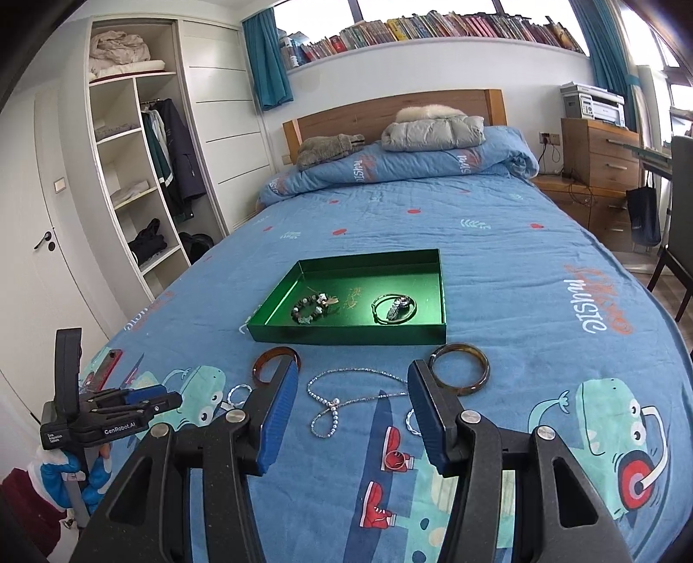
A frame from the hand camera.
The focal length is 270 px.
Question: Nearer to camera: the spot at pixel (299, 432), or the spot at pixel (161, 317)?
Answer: the spot at pixel (299, 432)

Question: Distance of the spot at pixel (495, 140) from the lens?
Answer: 1056 millimetres

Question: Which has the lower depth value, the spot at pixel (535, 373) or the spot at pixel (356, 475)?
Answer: the spot at pixel (356, 475)

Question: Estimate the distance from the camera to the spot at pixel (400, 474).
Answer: 209 millimetres

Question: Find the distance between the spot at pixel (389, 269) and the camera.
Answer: 512 millimetres

